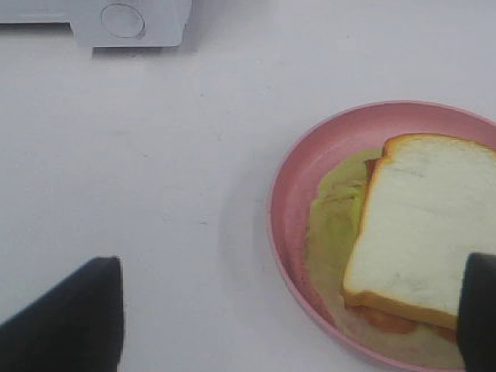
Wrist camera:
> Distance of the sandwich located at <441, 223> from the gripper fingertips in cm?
Estimated at 25.5 centimeters.
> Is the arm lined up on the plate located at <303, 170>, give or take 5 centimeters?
no
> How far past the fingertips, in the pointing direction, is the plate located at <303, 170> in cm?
29.0 centimeters from the fingertips.
